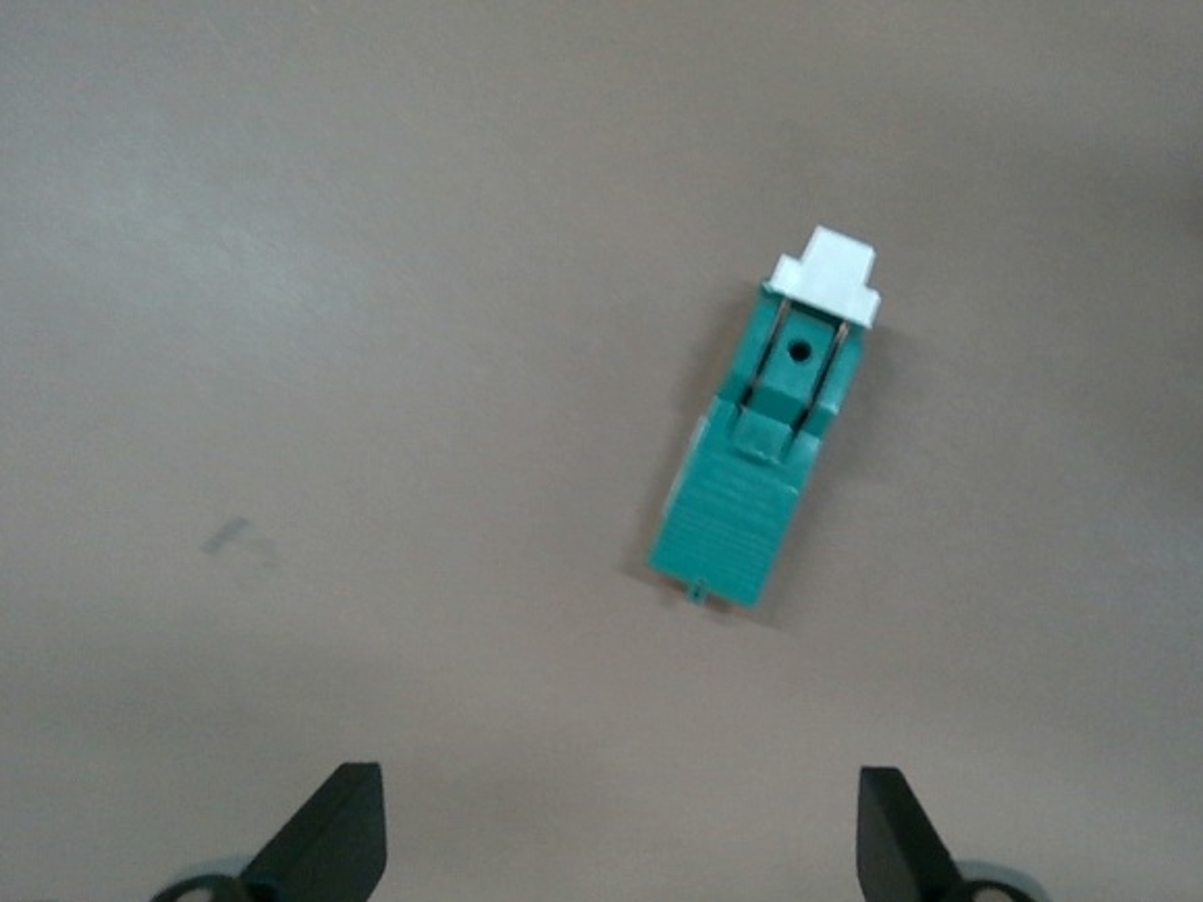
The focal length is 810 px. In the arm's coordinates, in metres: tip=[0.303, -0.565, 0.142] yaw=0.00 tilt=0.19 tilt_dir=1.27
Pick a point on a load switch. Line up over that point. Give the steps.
Load switch: pixel (763, 447)
Going straight down, the gripper lands at: (625, 701)
Offset right in the picture ≈ 0.052 m
Offset up in the picture ≈ 0.095 m
Picture right, in the arm's axes = (cos(yaw), sin(yaw)) = (cos(0.00), sin(0.00)) = (1.000, 0.000)
Picture up, in the arm's axes = (-sin(yaw), cos(yaw)) = (0.000, 1.000)
Move = offset right × picture right + offset up × picture up = 0.052 × (1.000, 0.000) + 0.095 × (0.000, 1.000) = (0.052, 0.095) m
Target = tip + move = (0.303, -0.565) + (0.052, 0.095) = (0.355, -0.470) m
Distance to move = √(0.052² + 0.095²) = 0.108 m
Lined up before moving (within 0.02 m)? 0.108 ≥ 0.02, so no
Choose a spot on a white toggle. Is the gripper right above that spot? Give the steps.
White toggle: pixel (825, 279)
Going straight down, the gripper lands at: (625, 701)
Offset right in the picture ≈ 0.072 m
Offset up in the picture ≈ 0.151 m
Picture right, in the arm's axes = (cos(yaw), sin(yaw)) = (cos(0.00), sin(0.00)) = (1.000, 0.000)
Picture up, in the arm's axes = (-sin(yaw), cos(yaw)) = (0.000, 1.000)
Move = offset right × picture right + offset up × picture up = 0.072 × (1.000, 0.000) + 0.151 × (0.000, 1.000) = (0.072, 0.151) m
Target = tip + move = (0.303, -0.565) + (0.072, 0.151) = (0.375, -0.414) m
Distance to move = √(0.072² + 0.151²) = 0.167 m
Lined up (within 0.02 m)? 0.167 ≥ 0.02, so no
